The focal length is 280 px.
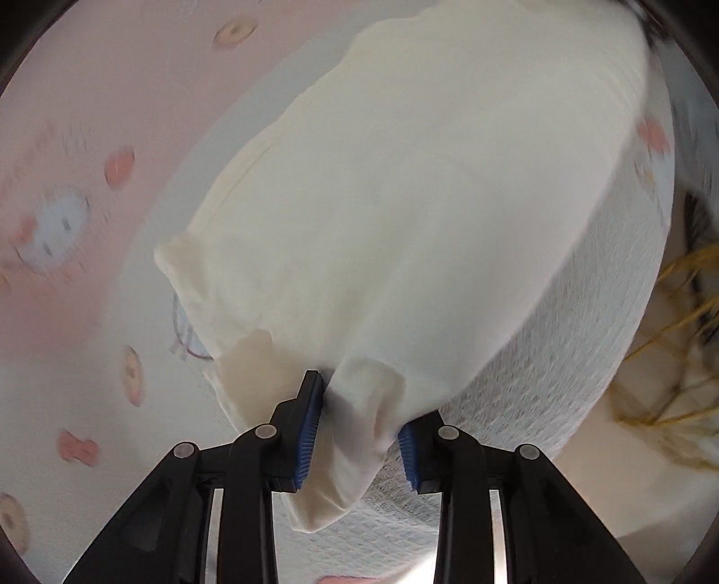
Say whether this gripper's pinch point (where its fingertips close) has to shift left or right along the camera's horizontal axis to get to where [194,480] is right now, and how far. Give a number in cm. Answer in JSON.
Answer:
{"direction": "left", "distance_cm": 4.0}

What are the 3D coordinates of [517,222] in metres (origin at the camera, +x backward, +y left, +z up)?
(-0.097, -0.066, 0.034)

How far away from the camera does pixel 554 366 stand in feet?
0.294

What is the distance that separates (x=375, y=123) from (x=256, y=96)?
0.470 feet

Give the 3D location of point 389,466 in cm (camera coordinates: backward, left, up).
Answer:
(-10.8, -1.4, -7.3)

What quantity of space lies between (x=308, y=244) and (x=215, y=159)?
0.143m

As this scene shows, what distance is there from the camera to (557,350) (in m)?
0.090

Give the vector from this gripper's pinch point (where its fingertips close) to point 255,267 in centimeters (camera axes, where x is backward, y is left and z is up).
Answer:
(-1.0, 5.5, 5.4)

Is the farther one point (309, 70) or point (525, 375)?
point (309, 70)

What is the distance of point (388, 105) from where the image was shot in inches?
4.73

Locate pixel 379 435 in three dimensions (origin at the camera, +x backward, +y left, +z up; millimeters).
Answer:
(-91, -8, -47)

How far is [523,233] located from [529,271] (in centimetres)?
1.6

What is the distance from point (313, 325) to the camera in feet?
0.402

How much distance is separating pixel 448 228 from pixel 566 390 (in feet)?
0.277

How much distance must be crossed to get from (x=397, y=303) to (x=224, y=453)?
3.12 inches

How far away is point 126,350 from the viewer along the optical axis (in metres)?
0.211

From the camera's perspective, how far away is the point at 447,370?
99 millimetres

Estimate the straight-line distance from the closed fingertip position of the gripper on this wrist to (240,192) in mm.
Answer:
129

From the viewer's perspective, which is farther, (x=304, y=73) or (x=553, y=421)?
(x=304, y=73)

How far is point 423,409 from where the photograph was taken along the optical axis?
8.9 centimetres

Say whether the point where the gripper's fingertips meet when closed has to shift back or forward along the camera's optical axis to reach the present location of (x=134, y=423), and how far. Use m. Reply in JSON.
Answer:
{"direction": "forward", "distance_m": 0.068}

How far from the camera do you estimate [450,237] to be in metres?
0.103

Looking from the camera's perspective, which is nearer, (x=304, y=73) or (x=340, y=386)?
(x=340, y=386)

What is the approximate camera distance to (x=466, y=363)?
10.0 cm

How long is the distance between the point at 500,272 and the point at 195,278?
16.2cm
